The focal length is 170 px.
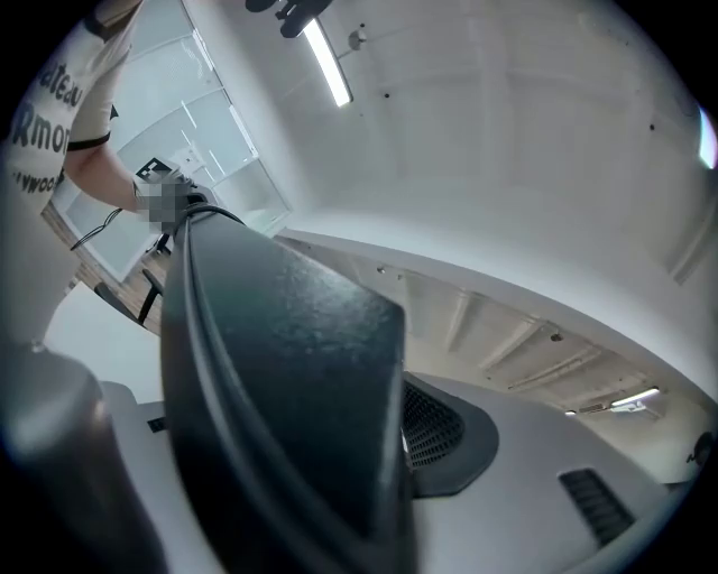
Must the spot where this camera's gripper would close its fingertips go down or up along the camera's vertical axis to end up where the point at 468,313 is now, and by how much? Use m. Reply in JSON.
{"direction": "down", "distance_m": 0.478}

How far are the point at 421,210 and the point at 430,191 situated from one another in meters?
0.436

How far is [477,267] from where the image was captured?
0.961 meters

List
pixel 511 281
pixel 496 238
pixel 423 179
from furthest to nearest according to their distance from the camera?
pixel 423 179
pixel 496 238
pixel 511 281

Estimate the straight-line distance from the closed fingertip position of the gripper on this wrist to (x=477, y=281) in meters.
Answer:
1.106

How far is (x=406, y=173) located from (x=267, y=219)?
2010mm

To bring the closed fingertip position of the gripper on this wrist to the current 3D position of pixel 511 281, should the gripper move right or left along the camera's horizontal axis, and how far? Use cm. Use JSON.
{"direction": "right", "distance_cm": 90.6}

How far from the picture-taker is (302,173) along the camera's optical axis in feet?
6.689

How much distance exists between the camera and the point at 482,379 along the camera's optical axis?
4240 mm

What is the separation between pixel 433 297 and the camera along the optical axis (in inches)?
143.65

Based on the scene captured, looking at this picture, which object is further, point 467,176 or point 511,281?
point 467,176

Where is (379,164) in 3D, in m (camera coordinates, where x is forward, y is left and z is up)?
(2.010, -0.217, 1.716)

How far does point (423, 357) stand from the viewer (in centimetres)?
527.2

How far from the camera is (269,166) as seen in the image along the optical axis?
1.689 m

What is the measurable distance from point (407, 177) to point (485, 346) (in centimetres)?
419.8

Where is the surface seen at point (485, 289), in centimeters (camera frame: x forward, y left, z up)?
(92.8, -76.0, -0.6)

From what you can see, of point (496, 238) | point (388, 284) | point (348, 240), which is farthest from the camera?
point (388, 284)

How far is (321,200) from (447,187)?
1.805 m

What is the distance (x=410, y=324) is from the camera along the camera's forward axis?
5.092 metres

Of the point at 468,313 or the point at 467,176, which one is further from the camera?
the point at 468,313

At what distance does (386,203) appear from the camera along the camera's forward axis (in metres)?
1.806

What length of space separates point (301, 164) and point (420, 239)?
2019 millimetres

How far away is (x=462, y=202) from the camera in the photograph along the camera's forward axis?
142.0cm

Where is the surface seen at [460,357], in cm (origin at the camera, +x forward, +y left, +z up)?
(465.8, -301.7, -213.6)

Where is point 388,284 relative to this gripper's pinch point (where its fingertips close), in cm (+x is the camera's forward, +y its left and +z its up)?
(416.9, -64.1, 17.1)

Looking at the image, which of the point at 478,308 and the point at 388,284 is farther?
the point at 388,284

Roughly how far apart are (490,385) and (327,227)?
6.088 meters
